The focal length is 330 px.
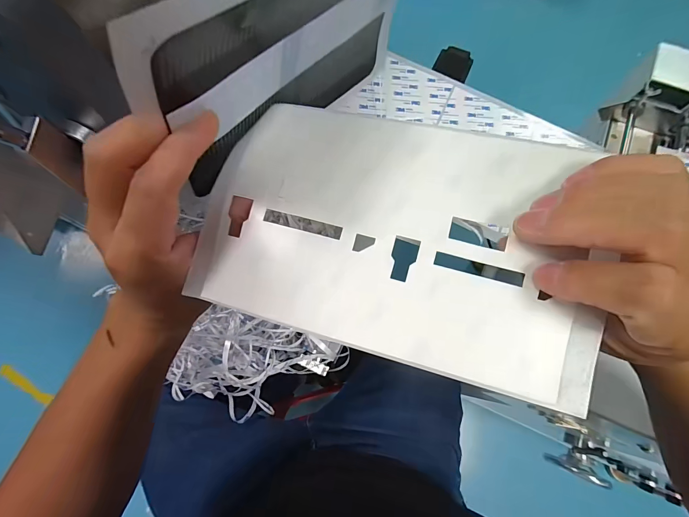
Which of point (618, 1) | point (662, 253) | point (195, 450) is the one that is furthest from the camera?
point (618, 1)

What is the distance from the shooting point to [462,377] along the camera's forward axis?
0.515 ft

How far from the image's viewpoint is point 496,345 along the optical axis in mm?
159

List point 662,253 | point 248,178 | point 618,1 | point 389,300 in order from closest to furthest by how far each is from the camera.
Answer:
point 662,253
point 389,300
point 248,178
point 618,1

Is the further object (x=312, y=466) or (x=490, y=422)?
(x=490, y=422)

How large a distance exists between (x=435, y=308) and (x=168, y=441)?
1.799 ft

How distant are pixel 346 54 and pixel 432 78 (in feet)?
0.957

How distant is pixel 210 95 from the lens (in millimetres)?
149

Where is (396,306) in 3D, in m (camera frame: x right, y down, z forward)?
(0.026, 0.024, 0.166)

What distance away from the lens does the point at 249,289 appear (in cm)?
17.5

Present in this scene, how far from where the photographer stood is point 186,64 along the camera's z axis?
12.4cm

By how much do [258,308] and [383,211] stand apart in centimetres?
8.3

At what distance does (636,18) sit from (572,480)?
2128 mm

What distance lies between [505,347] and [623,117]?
1.722 feet

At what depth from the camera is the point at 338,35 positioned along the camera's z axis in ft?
0.689

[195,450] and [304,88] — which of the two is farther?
[195,450]

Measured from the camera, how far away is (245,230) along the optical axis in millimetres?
180

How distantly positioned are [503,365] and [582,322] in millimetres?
43

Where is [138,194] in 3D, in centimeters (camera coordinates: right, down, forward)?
(-9.1, -2.8, 14.5)

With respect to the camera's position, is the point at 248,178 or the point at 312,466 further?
the point at 312,466

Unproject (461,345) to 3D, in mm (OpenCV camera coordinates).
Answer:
(57, 42, 160)

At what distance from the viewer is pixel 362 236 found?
0.560ft

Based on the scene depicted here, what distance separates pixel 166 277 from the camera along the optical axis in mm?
173
